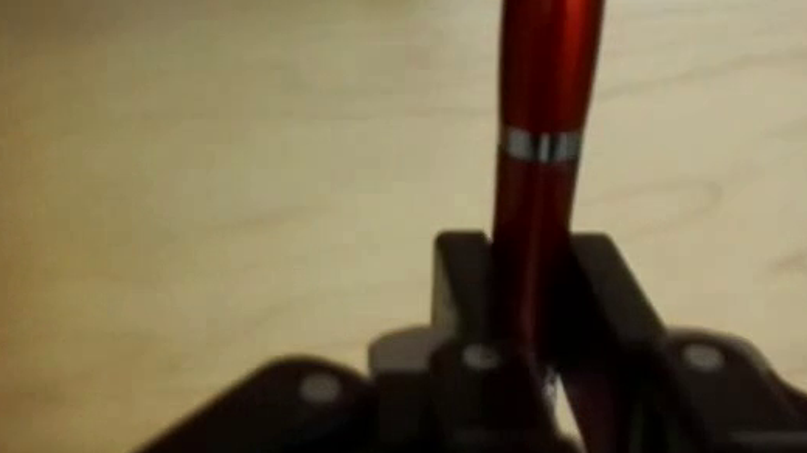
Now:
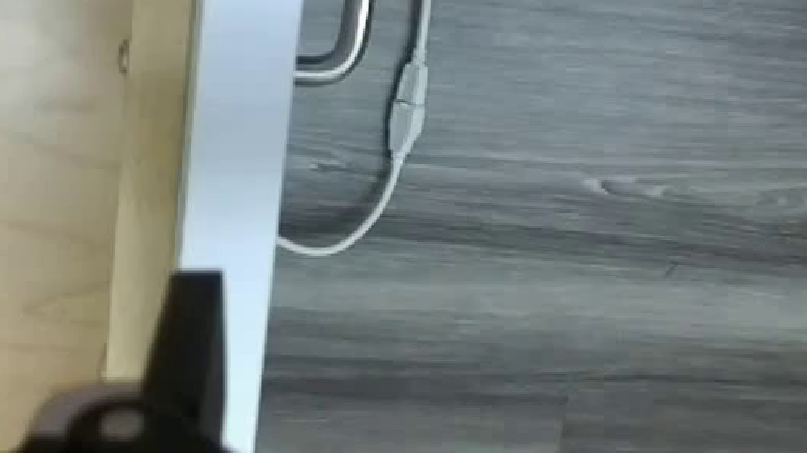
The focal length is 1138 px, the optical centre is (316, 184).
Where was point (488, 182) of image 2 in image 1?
out of view
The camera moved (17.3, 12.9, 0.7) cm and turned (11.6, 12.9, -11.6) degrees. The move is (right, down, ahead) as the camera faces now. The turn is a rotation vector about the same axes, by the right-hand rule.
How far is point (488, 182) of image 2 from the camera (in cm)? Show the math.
Match in image 1: out of view, so can't triangulate
Estimated depth ≈ 110.3 cm
